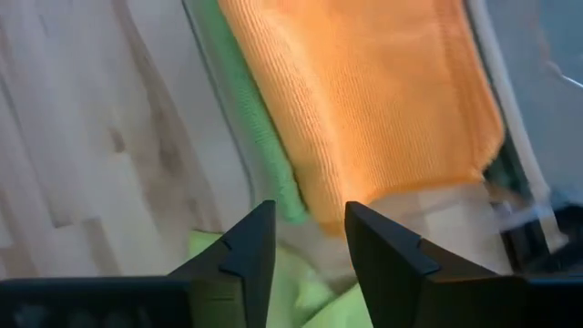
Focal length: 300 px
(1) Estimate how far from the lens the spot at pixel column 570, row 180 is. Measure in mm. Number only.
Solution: 225
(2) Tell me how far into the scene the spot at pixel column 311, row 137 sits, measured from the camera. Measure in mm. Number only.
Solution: 160
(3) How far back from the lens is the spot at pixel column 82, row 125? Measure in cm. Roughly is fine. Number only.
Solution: 25
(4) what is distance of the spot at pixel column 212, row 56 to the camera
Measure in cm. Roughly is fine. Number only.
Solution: 24
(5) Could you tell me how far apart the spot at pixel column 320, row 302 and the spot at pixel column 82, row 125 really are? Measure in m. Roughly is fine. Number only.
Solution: 0.25
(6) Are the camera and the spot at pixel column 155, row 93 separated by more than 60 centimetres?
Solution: no
